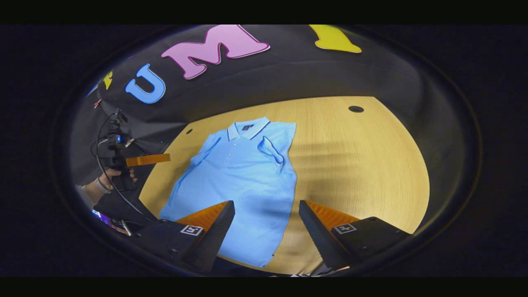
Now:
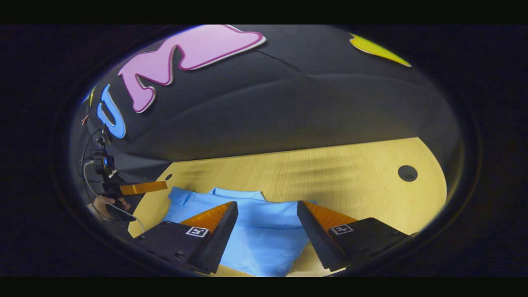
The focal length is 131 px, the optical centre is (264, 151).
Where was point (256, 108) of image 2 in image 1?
[262, 78]
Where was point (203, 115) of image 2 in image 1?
[230, 82]
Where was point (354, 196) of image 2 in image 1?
[318, 121]
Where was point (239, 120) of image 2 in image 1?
[252, 84]
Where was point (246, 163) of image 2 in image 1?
[253, 113]
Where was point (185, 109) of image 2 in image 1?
[219, 78]
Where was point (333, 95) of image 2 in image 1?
[302, 71]
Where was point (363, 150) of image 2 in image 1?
[327, 103]
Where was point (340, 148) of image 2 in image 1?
[313, 102]
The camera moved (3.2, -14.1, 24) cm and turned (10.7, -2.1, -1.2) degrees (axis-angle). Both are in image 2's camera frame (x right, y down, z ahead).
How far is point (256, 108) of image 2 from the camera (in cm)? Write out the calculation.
Match in image 1: (262, 78)
Lens distortion: too large to triangulate
Depth by eye ≈ 26.4 cm
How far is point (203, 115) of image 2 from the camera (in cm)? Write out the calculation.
Match in image 1: (230, 82)
Lens distortion: too large to triangulate
Depth by eye ≈ 28.7 cm
